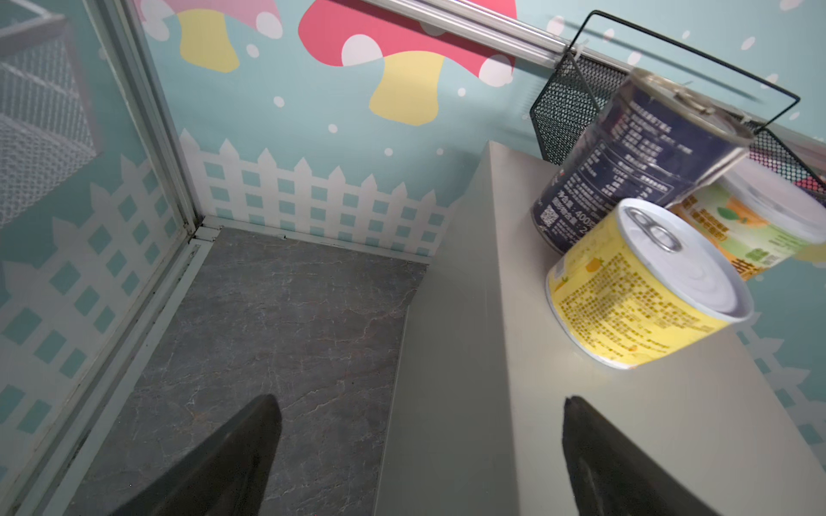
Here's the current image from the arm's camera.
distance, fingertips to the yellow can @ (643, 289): 4.9 inches
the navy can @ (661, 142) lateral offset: right 5.4 inches
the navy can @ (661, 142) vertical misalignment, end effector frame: up 2.6 inches
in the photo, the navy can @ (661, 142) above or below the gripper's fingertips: above
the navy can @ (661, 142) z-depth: 6.3 inches
